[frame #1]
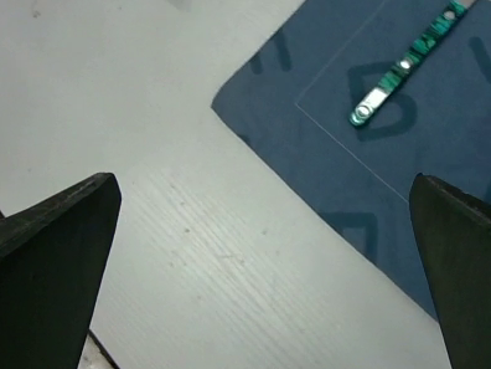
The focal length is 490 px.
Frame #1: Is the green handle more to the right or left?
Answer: Right
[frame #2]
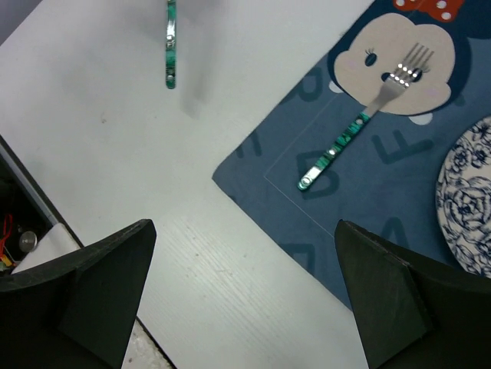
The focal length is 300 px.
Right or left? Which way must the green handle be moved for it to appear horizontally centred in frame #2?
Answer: Left
